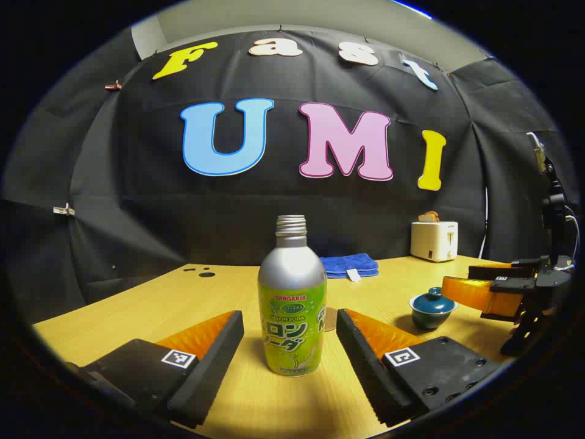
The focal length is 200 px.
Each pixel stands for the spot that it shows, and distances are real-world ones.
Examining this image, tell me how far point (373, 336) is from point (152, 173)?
0.762 meters

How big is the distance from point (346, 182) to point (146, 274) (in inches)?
33.14

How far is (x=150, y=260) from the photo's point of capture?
57.8cm

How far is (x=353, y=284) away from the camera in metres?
0.487

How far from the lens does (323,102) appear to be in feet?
1.907

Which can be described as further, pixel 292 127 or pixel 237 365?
pixel 292 127

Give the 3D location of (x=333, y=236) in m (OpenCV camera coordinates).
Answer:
(0.143, 0.066, 0.670)

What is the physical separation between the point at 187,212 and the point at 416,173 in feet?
2.947

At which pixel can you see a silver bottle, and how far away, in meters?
(292, 305), 0.149 meters

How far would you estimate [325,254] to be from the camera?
67.7 centimetres

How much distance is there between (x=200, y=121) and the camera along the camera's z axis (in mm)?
541

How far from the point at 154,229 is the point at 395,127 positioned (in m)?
1.030

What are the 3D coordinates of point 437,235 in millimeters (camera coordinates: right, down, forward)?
(562, 67, 598)

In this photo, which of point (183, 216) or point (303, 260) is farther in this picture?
point (183, 216)

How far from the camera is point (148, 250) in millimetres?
578

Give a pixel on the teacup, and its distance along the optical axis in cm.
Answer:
(433, 308), 19.3 cm

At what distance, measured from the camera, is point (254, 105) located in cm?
55.5

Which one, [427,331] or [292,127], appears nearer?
[427,331]

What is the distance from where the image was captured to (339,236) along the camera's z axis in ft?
2.211
